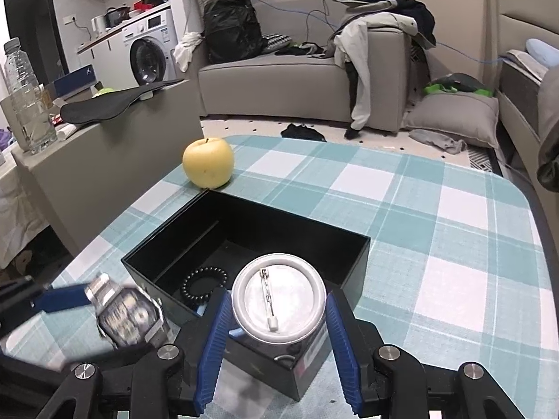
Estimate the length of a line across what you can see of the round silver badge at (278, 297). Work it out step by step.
Real size ≈ 4.1 cm
Endpoints: (272, 345), (285, 253)
Size in pixels = sqrt((285 - 272)^2 + (345 - 253)^2) = 93 px
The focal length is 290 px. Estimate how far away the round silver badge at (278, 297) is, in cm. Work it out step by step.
Depth = focal length * real size / size in pixels = 290 * 4.1 / 93 = 12.8 cm
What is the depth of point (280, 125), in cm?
149.2
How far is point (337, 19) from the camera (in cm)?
140.9
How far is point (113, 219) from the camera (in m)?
0.455
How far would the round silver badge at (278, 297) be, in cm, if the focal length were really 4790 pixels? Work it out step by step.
Depth = focal length * real size / size in pixels = 4790 * 4.1 / 93 = 211.2 cm
